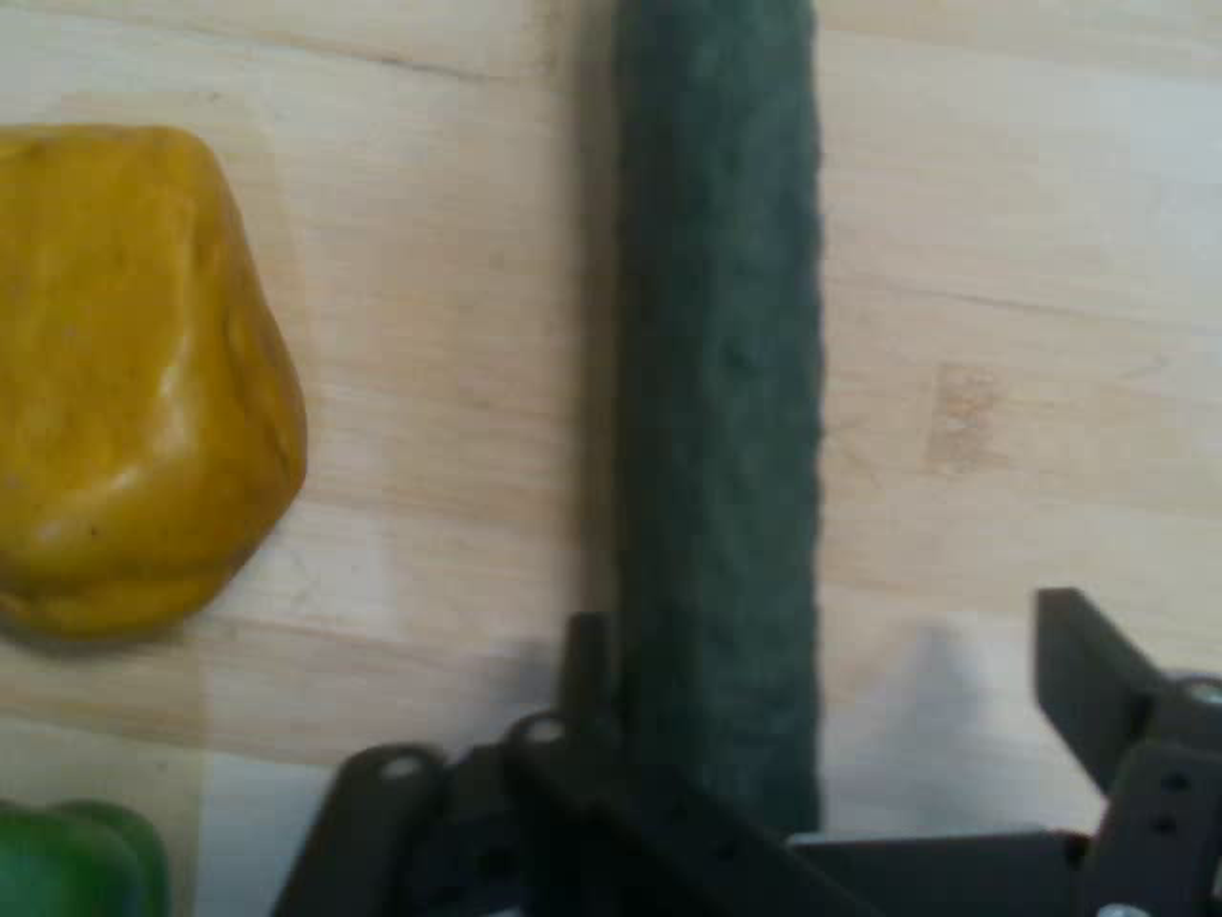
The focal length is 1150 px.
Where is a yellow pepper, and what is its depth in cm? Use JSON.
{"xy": [134, 383], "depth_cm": 17.9}
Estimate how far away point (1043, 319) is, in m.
0.238
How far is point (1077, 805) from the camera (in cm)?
21.6
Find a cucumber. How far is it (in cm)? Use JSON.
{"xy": [720, 383], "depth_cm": 18.7}
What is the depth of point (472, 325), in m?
0.233
